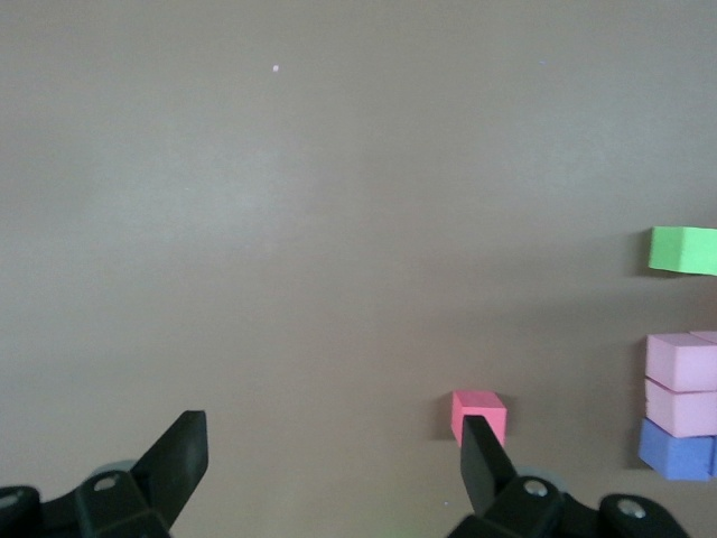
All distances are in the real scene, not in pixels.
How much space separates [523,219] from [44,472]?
81.9 centimetres

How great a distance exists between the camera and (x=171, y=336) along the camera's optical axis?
63.8cm

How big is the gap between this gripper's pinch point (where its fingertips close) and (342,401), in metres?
0.502

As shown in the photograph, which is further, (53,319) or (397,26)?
(53,319)

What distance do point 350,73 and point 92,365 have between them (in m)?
0.568

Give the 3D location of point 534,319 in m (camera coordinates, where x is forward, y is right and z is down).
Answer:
(0.632, 0.252, 0.067)

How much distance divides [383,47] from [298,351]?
1.450 feet

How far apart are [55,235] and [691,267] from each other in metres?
0.869

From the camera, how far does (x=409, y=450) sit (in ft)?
2.159

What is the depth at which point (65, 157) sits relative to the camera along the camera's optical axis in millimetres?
608

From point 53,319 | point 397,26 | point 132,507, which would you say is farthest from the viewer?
point 53,319

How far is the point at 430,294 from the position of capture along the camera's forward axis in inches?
24.72

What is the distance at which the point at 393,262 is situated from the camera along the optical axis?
623mm

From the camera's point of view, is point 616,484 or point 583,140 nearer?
point 583,140

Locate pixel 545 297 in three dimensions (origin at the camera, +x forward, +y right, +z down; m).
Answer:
(0.628, 0.265, 0.034)

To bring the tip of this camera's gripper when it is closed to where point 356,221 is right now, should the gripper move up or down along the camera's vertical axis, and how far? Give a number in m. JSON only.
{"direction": "up", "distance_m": 0.136}

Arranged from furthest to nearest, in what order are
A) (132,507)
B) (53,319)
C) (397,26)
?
(53,319) → (397,26) → (132,507)

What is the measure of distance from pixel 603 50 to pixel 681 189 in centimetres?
22.3

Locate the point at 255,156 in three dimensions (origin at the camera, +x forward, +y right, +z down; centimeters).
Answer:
(60.5, -14.8, -16.4)

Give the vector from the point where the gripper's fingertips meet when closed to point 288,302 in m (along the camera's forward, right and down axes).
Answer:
(0.466, -0.096, -0.021)

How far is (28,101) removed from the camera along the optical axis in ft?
1.965

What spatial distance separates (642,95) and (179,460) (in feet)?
2.318

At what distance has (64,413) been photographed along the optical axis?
65.4 centimetres

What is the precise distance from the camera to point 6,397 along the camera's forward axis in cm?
65.1

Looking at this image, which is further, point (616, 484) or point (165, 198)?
point (616, 484)

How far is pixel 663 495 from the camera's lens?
66.4 cm

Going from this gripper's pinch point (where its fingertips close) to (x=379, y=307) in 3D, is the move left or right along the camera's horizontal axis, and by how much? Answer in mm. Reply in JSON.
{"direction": "right", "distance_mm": 35}
